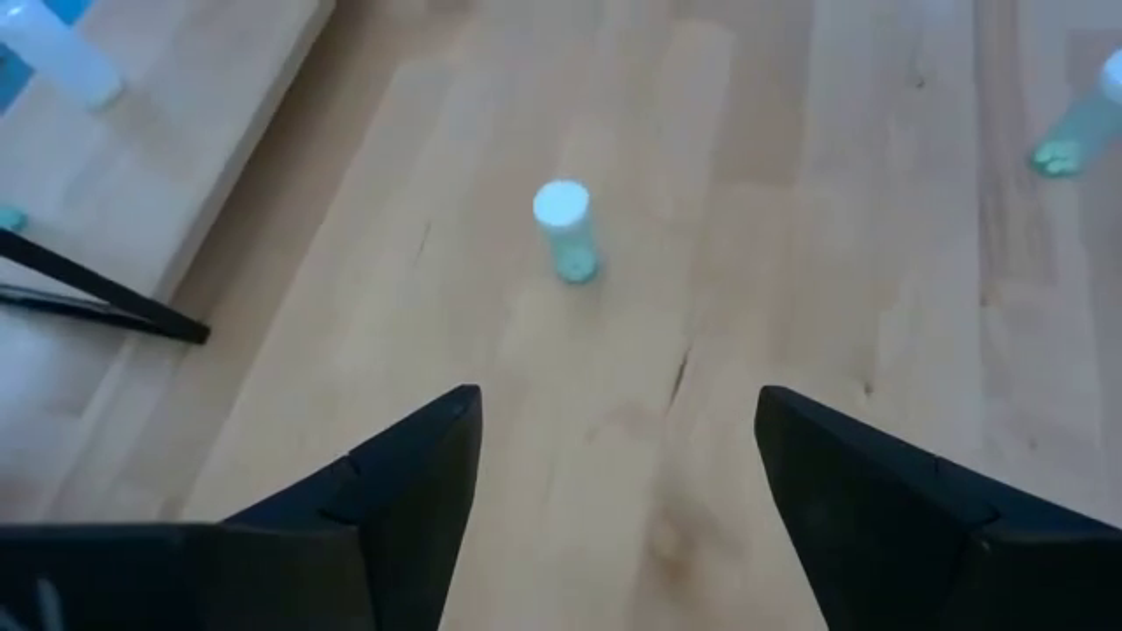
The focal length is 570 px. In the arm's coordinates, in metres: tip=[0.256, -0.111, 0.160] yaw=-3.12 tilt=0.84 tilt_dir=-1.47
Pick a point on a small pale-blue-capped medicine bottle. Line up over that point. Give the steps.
Small pale-blue-capped medicine bottle: at (563, 216)
Spot straight below the gripper: (624, 536)
Gap right in the picture ≈ -0.021 m
Gap up in the picture ≈ 0.132 m
Picture right, in the arm's axes = (cos(yaw), sin(yaw)) = (cos(-3.12), sin(-3.12)) = (-1.000, -0.022)
Picture up, in the arm's axes = (-sin(yaw), cos(yaw)) = (0.022, -1.000)
Move = gap right × picture right + gap up × picture up = -0.021 × (-1.000, -0.022) + 0.132 × (0.022, -1.000) = (0.024, -0.132) m
Goal = tip + move = (0.256, -0.111) + (0.024, -0.132) = (0.280, -0.243) m
Length of the move = √(0.024² + (-0.132)²) = 0.134 m
Already lined up (within 0.02 m)? 0.134 ≥ 0.02, so no
